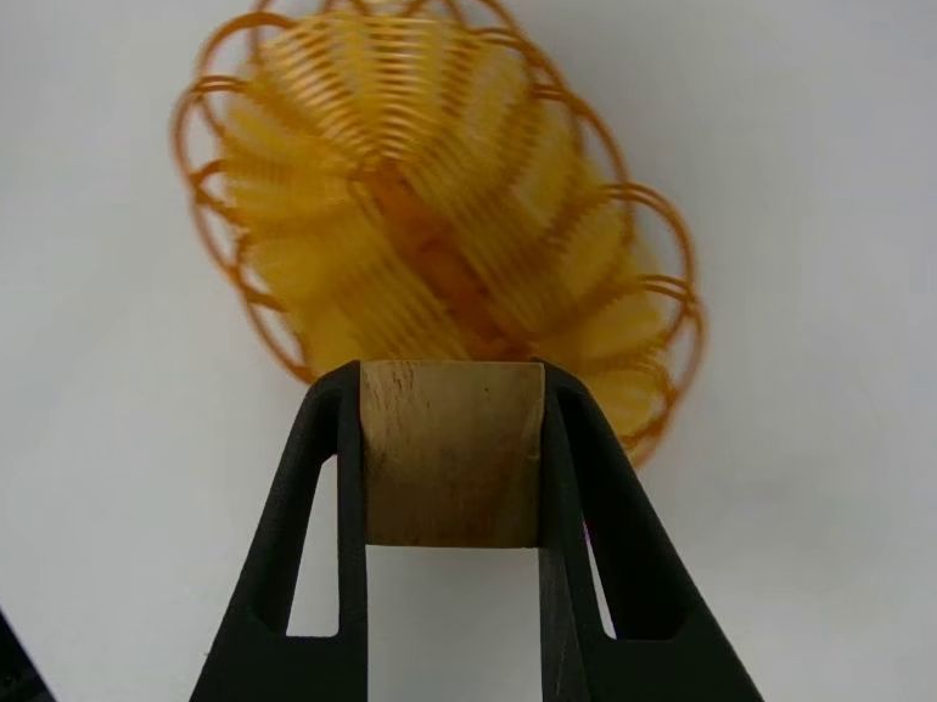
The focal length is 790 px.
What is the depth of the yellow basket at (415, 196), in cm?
29.4
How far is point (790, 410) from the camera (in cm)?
27.7
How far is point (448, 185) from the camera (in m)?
0.272
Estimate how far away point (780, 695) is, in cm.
27.0
